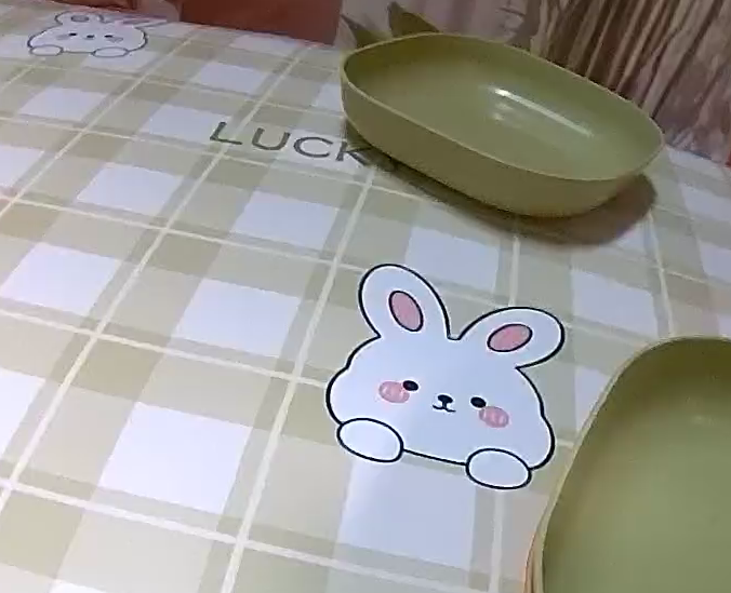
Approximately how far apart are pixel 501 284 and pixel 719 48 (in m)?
0.296

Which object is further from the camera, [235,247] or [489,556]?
[235,247]

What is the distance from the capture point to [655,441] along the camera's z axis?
0.213 meters

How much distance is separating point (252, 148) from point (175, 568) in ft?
0.701

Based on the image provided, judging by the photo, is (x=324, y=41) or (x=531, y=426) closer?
(x=531, y=426)

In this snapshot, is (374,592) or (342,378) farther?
(342,378)

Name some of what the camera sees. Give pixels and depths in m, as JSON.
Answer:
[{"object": "tabletop", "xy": [23, 407], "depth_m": 0.221}]

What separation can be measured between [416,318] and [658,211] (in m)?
0.173

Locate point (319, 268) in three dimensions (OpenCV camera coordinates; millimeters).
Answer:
(-17, -10, 294)

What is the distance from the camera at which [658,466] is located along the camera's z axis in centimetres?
20.9

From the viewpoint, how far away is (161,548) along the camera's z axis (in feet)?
0.631

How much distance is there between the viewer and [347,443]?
22.9 centimetres

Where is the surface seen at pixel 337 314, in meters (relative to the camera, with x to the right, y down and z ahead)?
(-0.009, 0.006, 0.274)

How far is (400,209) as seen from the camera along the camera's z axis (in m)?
0.337

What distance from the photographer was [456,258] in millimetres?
314

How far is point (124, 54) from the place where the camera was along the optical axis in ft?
1.403

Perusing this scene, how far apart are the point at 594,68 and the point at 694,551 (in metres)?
0.400

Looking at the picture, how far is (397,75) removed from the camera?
0.409 metres
